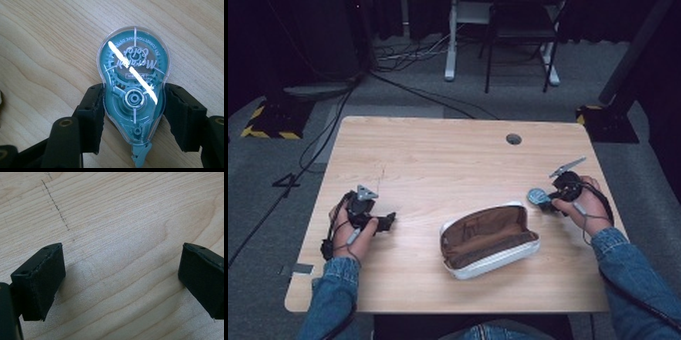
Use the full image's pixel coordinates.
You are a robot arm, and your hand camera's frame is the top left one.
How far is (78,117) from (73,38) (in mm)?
84

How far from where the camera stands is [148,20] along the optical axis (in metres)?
0.129

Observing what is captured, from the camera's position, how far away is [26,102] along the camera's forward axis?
125 mm

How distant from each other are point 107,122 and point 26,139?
6.4cm

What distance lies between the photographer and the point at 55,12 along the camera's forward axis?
13.7cm

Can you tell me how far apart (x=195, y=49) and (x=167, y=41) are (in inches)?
0.92

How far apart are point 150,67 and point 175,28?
0.197 feet

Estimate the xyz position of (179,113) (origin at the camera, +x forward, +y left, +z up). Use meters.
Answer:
(0.074, -0.034, -0.015)

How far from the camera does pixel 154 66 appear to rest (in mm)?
89

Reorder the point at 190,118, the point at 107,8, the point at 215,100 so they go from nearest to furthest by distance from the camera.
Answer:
the point at 190,118, the point at 215,100, the point at 107,8

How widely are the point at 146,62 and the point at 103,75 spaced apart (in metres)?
0.027

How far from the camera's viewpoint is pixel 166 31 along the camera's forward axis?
12.6 centimetres

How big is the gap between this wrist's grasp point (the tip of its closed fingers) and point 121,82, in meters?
0.026

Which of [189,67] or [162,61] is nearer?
[162,61]

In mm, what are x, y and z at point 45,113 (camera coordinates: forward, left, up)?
(122, 51, -23)

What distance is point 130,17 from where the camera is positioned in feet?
0.428

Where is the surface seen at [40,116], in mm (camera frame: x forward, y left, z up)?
(122, 55, -25)

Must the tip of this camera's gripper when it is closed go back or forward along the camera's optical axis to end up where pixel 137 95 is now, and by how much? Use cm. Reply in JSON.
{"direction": "back", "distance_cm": 2.6}

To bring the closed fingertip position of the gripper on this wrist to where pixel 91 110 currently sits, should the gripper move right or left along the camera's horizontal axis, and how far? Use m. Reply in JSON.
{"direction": "left", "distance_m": 0.025}

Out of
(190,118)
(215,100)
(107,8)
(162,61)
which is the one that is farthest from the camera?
(107,8)

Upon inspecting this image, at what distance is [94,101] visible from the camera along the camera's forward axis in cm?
7.6

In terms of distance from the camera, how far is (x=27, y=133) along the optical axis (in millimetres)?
120

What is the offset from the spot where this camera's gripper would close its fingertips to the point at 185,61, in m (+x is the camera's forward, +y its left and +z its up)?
(0.008, -0.044, 0.024)

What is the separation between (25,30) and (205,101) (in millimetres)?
161

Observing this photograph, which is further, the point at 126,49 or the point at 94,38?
the point at 94,38

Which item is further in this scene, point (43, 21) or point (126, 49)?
point (43, 21)

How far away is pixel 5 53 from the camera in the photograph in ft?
0.440
